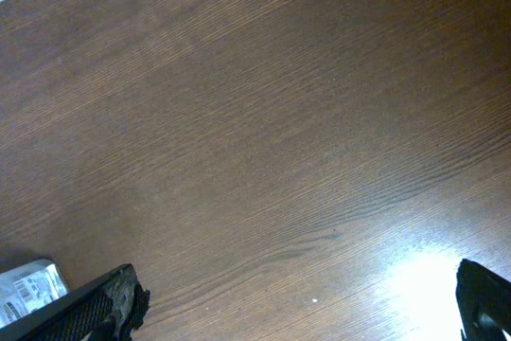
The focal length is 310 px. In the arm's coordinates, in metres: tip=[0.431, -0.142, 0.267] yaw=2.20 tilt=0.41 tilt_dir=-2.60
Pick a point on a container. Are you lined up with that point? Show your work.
Container: pixel (22, 289)
Spot straight below the gripper: (278, 194)
Gap right in the image ≈ -0.249 m
Gap up in the image ≈ -0.087 m
Image right, in the arm's axes = (cos(yaw), sin(yaw)) = (cos(2.20), sin(2.20)) = (-0.589, 0.808)
Image up, in the arm's axes = (-sin(yaw), cos(yaw)) = (-0.808, -0.589)
Move = gap right × image right + gap up × image up = -0.249 × (-0.589, 0.808) + (-0.087) × (-0.808, -0.589) = (0.217, -0.150) m
Target = tip + move = (0.431, -0.142) + (0.217, -0.150) = (0.648, -0.292) m
Length of the move = √(0.217² + (-0.150)²) = 0.264 m
Lined up (within 0.02 m)? 0.264 ≥ 0.02, so no
